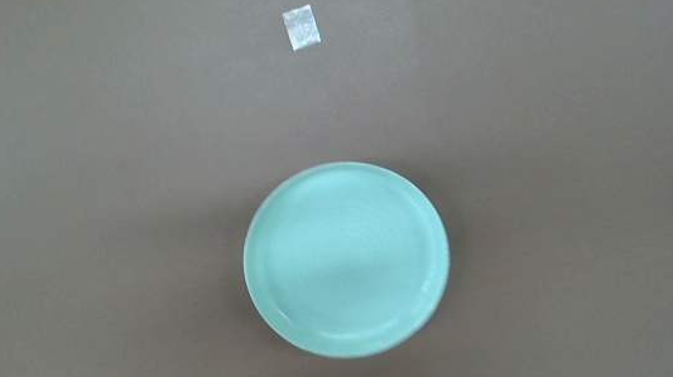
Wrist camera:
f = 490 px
Report the depth value at the small white scrap @ (299, 20).
[a] 39.4 cm
[b] 25.8 cm

[a] 39.4 cm

the green plate @ (347, 249), width
[a] 18.5 cm
[b] 29.4 cm

[a] 18.5 cm

